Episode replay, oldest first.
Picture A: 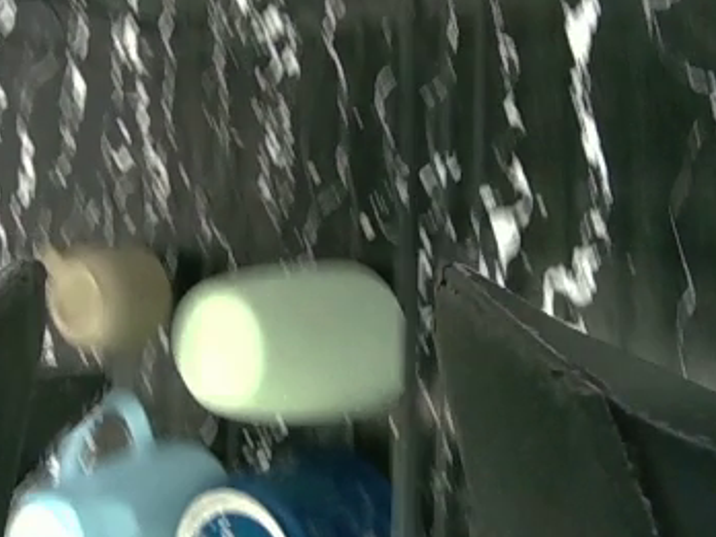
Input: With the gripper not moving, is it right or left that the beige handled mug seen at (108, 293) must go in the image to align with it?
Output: Right.
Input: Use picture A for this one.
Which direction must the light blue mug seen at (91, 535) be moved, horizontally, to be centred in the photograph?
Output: Right.
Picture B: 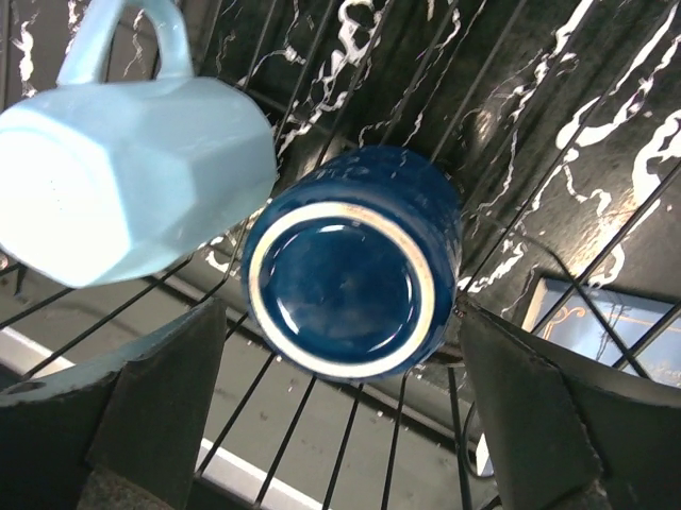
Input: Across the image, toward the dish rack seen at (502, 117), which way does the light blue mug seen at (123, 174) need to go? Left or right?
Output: Right.
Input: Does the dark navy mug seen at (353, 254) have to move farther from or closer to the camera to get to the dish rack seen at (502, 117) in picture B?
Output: Farther.
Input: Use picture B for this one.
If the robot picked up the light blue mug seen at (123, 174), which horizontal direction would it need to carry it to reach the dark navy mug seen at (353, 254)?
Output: Right.
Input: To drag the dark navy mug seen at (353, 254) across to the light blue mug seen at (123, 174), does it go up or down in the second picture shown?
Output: Up.
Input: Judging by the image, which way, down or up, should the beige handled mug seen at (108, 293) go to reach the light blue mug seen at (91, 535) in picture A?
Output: Down.
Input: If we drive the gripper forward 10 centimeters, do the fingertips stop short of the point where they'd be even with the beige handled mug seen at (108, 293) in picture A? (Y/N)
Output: Y.
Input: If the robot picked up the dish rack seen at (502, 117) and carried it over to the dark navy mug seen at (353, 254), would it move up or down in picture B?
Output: Down.
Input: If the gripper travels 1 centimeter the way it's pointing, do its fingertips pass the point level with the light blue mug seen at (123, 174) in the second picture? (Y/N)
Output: N.
